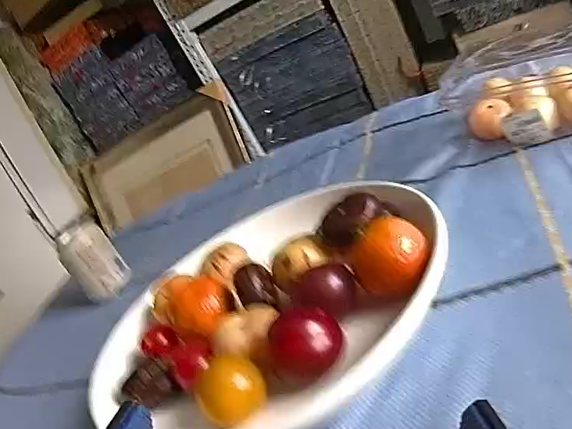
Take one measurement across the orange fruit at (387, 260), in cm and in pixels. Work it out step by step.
Actual size ≈ 4.5 cm
Endpoints: (371, 293), (407, 221)
Size in the image = √((407 − 371)² + (293 − 221)²) = 80 px
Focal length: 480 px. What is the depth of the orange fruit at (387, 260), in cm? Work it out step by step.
Distance from the camera = focal length × actual size ÷ size in the image = 480 × 4.5 ÷ 80 = 27.0 cm
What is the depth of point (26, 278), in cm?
141.4
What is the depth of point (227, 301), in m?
0.32
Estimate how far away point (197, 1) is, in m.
1.21
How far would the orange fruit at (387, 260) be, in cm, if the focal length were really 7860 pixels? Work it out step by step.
Distance from the camera = focal length × actual size ÷ size in the image = 7860 × 4.5 ÷ 80 = 442.1 cm
